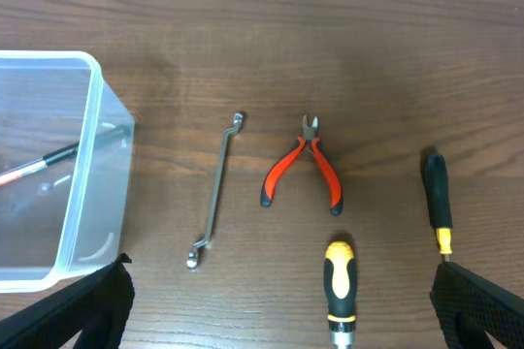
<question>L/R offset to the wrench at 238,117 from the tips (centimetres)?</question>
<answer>Roughly 4.6 cm left for the wrench at 238,117.</answer>
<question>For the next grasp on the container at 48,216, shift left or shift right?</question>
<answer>I'm going with left.</answer>
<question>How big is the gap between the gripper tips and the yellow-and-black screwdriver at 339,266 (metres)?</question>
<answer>The yellow-and-black screwdriver at 339,266 is 0.193 m away.</answer>
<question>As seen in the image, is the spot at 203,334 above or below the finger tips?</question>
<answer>In the image, the spot at 203,334 is below the finger tips.</answer>
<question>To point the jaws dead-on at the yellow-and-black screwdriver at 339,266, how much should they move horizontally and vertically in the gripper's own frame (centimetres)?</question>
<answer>Shift 5.1 cm right and 11.7 cm down.</answer>
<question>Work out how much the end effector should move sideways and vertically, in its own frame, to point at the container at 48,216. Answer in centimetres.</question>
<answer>It's 23.4 cm left and 9.9 cm down.</answer>
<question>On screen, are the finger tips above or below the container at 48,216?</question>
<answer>In the picture, the finger tips are below the container at 48,216.</answer>
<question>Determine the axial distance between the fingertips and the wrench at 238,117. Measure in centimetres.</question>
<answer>26.1 cm forward.</answer>
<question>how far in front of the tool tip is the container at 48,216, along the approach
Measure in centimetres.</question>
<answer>That'd be 19.3 cm.</answer>
